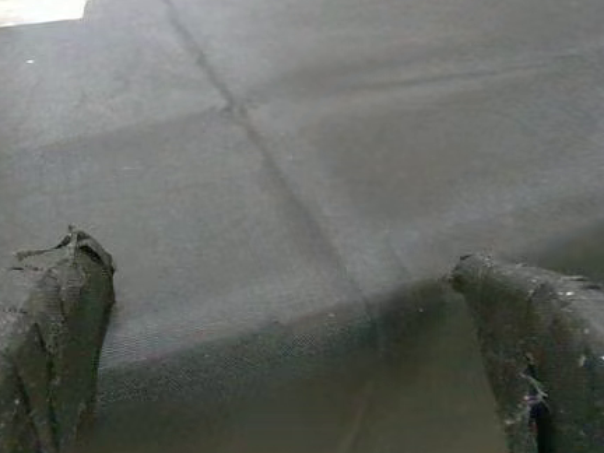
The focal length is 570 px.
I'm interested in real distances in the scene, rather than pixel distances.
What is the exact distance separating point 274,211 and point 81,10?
13.4cm

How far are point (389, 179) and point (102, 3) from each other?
14.3 centimetres

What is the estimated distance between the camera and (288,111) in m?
0.176

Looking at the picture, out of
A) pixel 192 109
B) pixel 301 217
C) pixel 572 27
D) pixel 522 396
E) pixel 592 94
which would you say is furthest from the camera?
pixel 572 27

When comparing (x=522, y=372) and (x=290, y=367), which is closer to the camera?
(x=522, y=372)

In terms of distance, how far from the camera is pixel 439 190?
0.155 metres

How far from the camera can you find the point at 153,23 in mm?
210

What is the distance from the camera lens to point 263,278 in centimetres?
12.7

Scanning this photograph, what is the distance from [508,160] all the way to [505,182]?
11 mm

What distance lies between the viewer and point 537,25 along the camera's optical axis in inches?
9.22

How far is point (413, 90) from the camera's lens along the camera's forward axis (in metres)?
0.191

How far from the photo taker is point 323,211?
145 mm

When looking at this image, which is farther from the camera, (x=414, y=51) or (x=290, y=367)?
(x=414, y=51)

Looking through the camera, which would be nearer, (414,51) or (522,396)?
(522,396)

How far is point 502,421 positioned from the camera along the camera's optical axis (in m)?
0.092

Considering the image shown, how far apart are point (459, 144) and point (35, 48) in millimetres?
146

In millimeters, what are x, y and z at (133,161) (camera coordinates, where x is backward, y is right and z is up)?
(-151, -46, 18)

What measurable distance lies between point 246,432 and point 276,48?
138 mm

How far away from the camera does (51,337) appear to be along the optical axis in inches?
2.85

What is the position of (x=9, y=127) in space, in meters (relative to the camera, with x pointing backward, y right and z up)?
(-0.157, -0.085, 0.028)

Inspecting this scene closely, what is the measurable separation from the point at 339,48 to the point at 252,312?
0.124 m

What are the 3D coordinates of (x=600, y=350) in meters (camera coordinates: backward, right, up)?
(-0.071, 0.035, -0.014)

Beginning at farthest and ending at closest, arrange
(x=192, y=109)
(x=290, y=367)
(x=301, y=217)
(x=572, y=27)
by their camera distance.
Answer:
(x=572, y=27)
(x=192, y=109)
(x=301, y=217)
(x=290, y=367)
